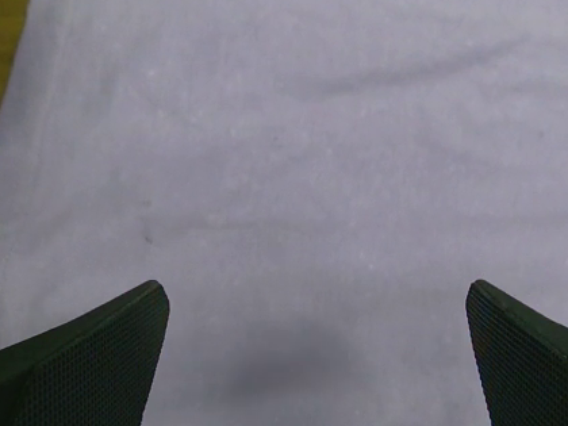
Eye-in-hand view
In this image, the depth of point column 172, row 296 is roughly 21.7 cm.
Point column 96, row 394 is at a depth of 11.0 cm.
The estimated depth of point column 217, row 31 from the camera is 24.0 cm.
The estimated depth of point column 405, row 275 from the camera is 22.2 cm.
From the viewpoint of this photo, point column 327, row 230 is 22.5 cm away.
